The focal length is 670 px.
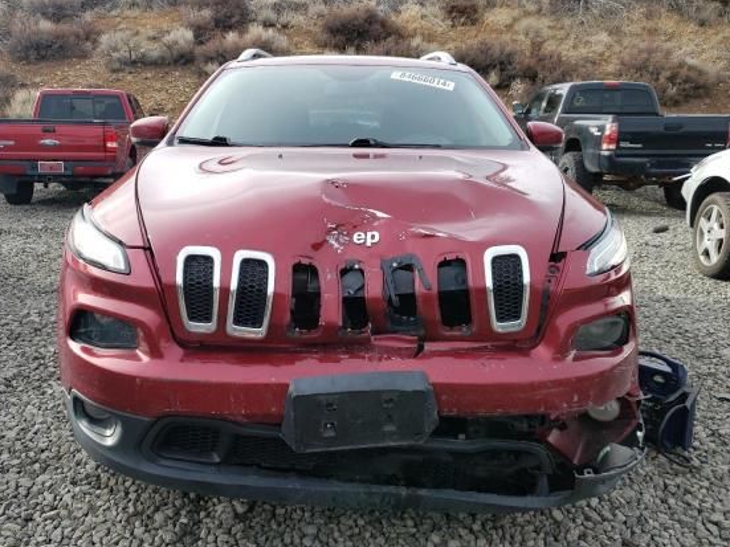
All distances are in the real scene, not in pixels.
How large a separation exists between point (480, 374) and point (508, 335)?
0.16m

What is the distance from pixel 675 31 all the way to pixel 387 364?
2736 centimetres

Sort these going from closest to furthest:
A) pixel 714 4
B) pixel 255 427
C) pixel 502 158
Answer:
pixel 255 427, pixel 502 158, pixel 714 4

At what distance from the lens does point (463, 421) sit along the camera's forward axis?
2016 millimetres

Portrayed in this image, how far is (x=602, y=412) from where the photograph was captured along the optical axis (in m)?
2.15

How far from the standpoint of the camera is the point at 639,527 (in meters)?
2.37

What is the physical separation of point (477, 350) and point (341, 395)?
0.44m

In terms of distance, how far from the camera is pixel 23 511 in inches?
92.5

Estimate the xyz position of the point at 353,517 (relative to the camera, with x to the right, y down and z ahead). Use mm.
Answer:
(-43, 861, 2368)

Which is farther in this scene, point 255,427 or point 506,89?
point 506,89

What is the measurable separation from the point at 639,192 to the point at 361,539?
34.9 feet

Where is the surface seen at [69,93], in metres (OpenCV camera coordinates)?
(-4.85, -2.96, 10.88)

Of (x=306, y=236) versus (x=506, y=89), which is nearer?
(x=306, y=236)

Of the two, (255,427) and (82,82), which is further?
(82,82)

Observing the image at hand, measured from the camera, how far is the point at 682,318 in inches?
181

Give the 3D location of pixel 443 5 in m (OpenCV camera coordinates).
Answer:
(3.11, -10.69, 26.86)

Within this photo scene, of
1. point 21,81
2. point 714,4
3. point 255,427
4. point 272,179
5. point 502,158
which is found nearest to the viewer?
point 255,427

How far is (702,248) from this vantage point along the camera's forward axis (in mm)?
5863

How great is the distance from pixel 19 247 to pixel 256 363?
591 centimetres

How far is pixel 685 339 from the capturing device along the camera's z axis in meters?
4.18

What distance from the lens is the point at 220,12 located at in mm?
25019

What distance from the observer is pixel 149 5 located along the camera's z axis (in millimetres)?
27184

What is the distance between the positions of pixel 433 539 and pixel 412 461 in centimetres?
42
